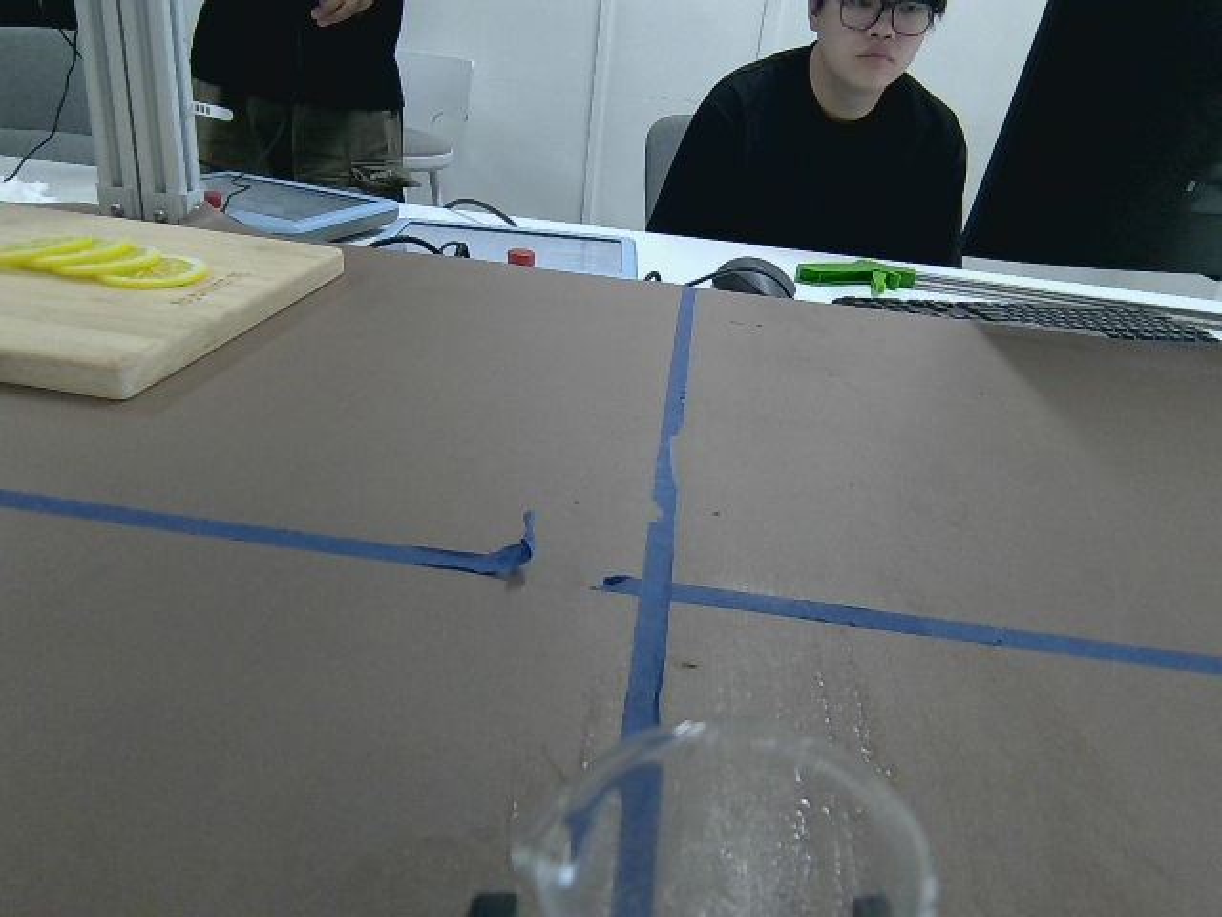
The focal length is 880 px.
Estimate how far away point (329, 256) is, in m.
0.569
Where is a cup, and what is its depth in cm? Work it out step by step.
Location: (711, 820)
Edge pixels: (539, 819), (913, 819)
Apparent size = 913 − 539 = 374 px
True size ≈ 9.3 cm
Distance from the camera = focal length × true size / apparent size = 880 × 9.3 / 374 = 21.9 cm
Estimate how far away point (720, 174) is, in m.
1.421
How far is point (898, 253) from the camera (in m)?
1.442
